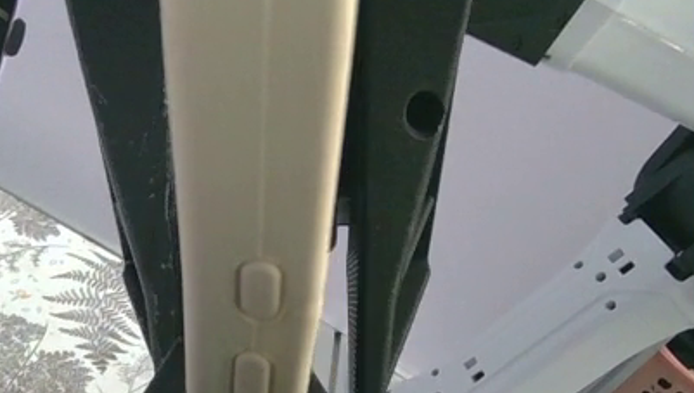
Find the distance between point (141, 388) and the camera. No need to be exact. 0.59 meters
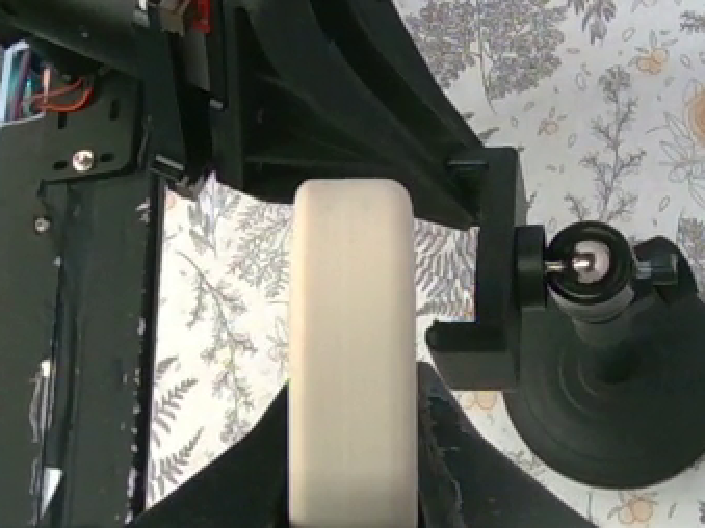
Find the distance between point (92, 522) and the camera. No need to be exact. 0.52 meters
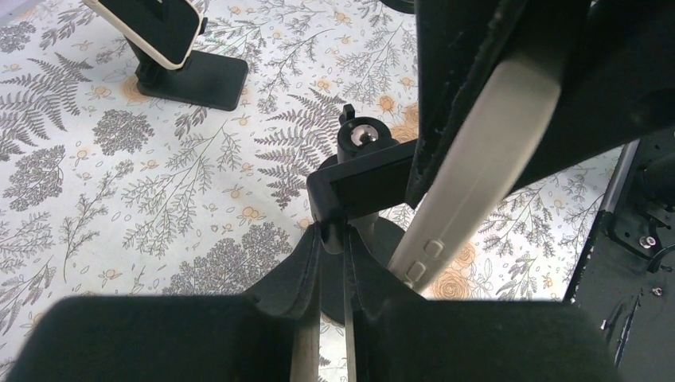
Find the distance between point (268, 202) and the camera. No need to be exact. 0.36 meters
